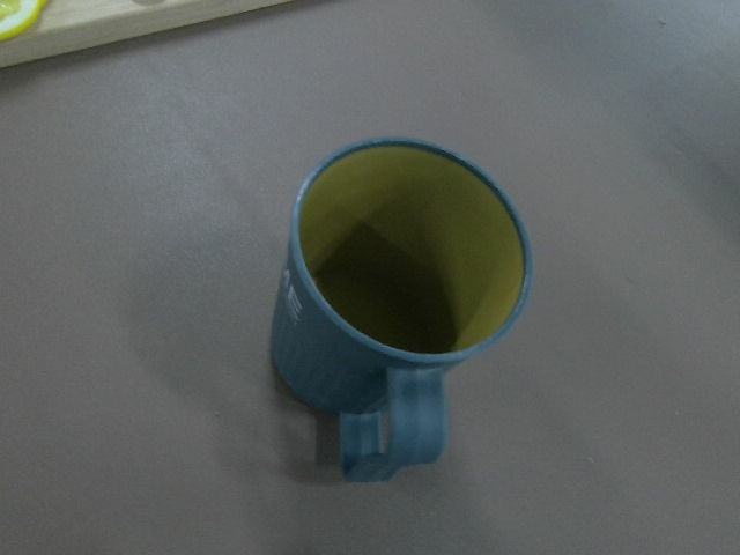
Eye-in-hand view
From the camera's point of view, is the spot at pixel <701, 133> more than 220 mm away?
(a) No (b) Yes
b

I want to know how far the spot at pixel <569, 296> is from the camera.
(a) 615 mm (b) 300 mm (c) 881 mm (d) 430 mm
b

Compare the spot at pixel <585, 317> with the spot at pixel <561, 454>: which one is closer to the camera?
(a) the spot at pixel <585, 317> (b) the spot at pixel <561, 454>
b

Estimate the true distance between the spot at pixel <569, 296> and the spot at pixel <701, 133>.
(a) 207 mm (b) 1003 mm (c) 456 mm
a

Please tell me the depth of the spot at pixel <23, 295> as seen from the camera.
(a) 226 mm (b) 374 mm
a

Measure the spot at pixel <561, 454> to the spot at pixel <101, 312>, straight line.
(a) 219 mm (b) 354 mm
a

